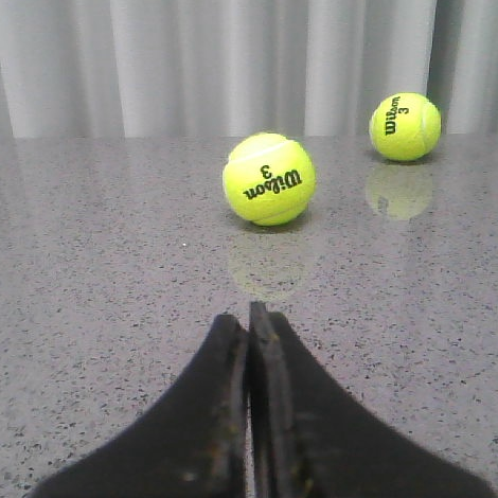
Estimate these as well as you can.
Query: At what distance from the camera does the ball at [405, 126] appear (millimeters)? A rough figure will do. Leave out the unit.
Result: 491
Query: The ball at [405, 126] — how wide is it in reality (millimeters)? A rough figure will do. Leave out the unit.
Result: 66
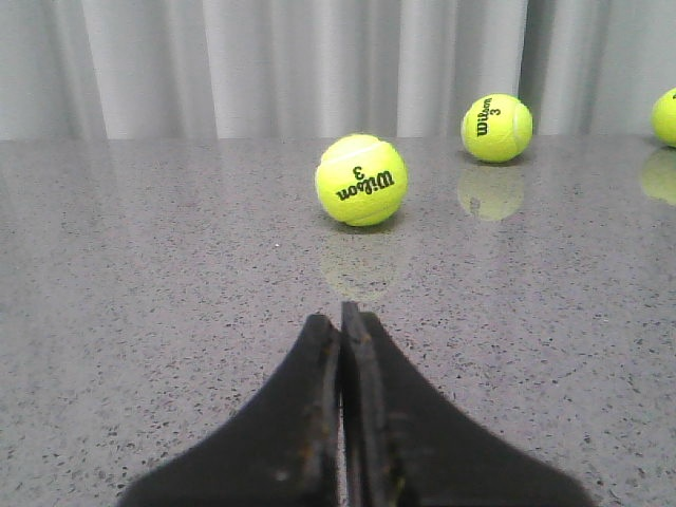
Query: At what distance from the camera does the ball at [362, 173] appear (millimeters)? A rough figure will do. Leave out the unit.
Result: 352
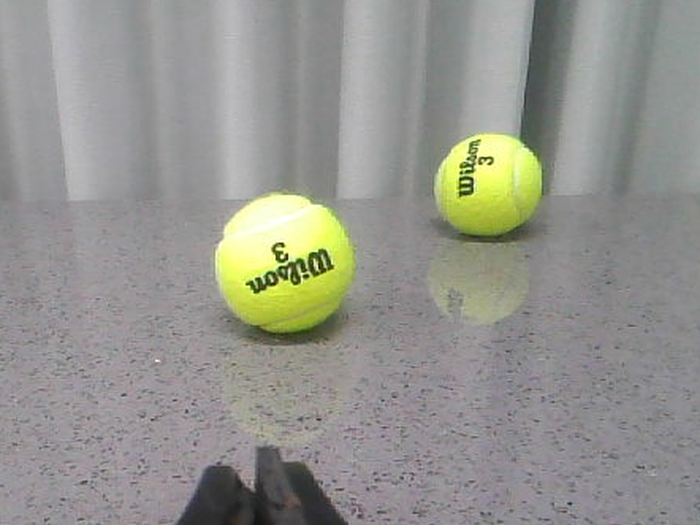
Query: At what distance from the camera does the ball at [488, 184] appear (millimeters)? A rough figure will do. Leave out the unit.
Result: 490
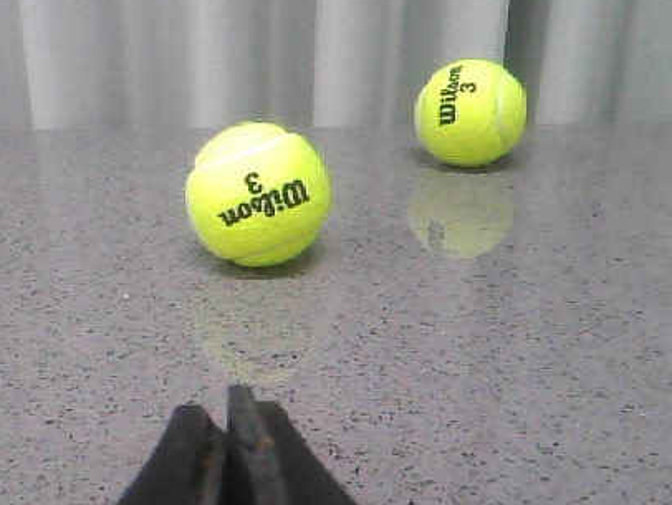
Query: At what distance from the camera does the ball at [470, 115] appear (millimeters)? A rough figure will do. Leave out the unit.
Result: 491
